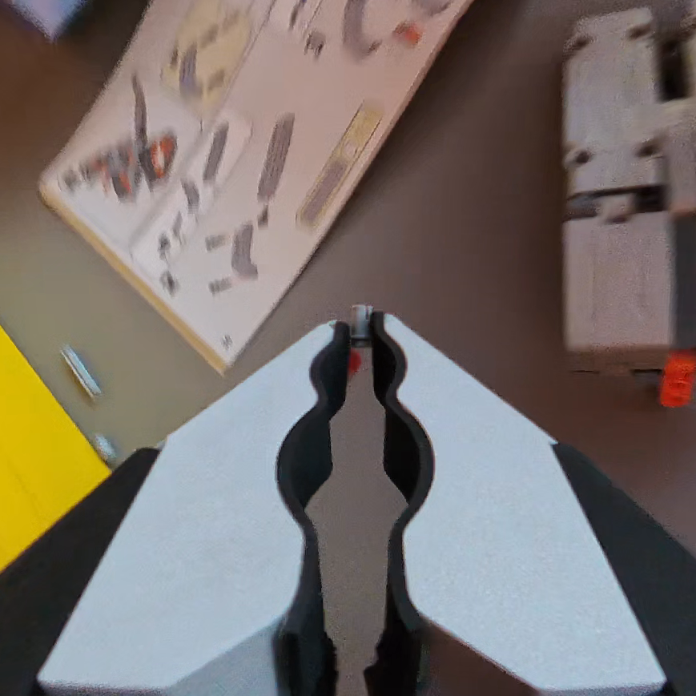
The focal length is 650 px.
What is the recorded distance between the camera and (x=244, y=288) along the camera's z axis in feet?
0.797

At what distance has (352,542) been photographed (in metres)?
0.216

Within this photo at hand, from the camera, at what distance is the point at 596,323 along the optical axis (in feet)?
0.519

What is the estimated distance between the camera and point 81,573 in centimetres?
7.6

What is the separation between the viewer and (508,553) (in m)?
0.076

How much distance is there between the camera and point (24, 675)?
6.5 centimetres

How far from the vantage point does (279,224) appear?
0.239 meters
